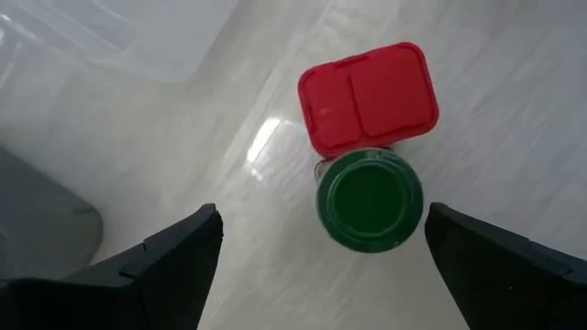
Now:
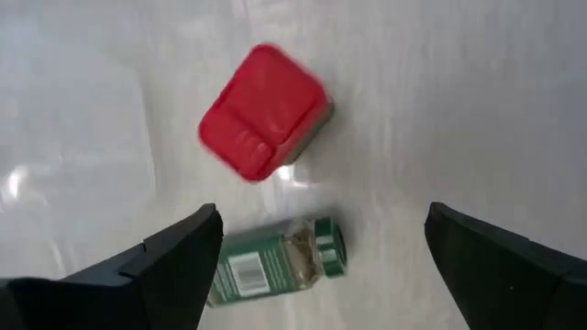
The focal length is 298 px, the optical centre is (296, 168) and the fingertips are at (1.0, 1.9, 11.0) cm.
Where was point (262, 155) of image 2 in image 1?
[349, 134]
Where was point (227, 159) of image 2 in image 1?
[312, 113]
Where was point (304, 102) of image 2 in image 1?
[416, 118]
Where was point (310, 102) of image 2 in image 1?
[419, 121]
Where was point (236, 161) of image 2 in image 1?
[318, 121]
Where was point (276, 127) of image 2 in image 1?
[377, 120]
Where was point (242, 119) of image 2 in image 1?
[352, 92]
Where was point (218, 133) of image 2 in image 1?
[321, 87]
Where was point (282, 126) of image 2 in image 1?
[382, 123]
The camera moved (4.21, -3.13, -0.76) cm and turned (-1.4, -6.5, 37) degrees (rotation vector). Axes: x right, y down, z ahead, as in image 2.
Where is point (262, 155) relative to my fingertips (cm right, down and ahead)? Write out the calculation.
Same point in image 1: (349, 134)
Lens distortion: small
Without the rotation = (349, 134) rotated by (1.4, 6.5, -37) degrees = (348, 90)
Disparity in x = 348 - 262 = 86 px
Pixels from centre = 348 - 296 = 52 px
Depth = (focal length * move right - pixels from centre * move ahead) / disparity = (298 * 4.21 - 52 * (-0.76)) / 86 = (1254.58 - (-39.52)) / 86 = 1294.1 / 86 = 15.0 cm
Right of the camera = (x - centre x) * depth / focal length = (262 - 296) * 15.0 / 298 = -1.7 cm
Down from the camera = (y - centre y) * depth / focal length = (155 - 168) * 15.0 / 298 = -0.7 cm
Offset = (right, down, depth) - fingertips = (-1.7, -0.7, 15.0) - (1.0, 1.9, 11.0) = (-2.7, -2.6, 4.0) cm
Is that point where the fingertips would close? no
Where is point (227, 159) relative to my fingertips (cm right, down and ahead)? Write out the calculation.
Same point in image 1: (312, 113)
Lens distortion: small
Without the rotation = (312, 113) rotated by (1.4, 6.5, -37) degrees = (305, 96)
Disparity in x = 305 - 227 = 78 px
Pixels from centre = 305 - 296 = 9 px
Depth = (focal length * move right - pixels from centre * move ahead) / disparity = (298 * 4.21 - 9 * (-0.76)) / 78 = (1254.58 - (-6.84)) / 78 = 1261.42 / 78 = 16.2 cm
Right of the camera = (x - centre x) * depth / focal length = (227 - 296) * 16.2 / 298 = -3.8 cm
Down from the camera = (y - centre y) * depth / focal length = (159 - 168) * 16.2 / 298 = -0.5 cm
Offset = (right, down, depth) - fingertips = (-3.8, -0.5, 16.2) - (1.0, 1.9, 11.0) = (-4.8, -2.4, 5.2) cm
Is that point where the fingertips would close? no
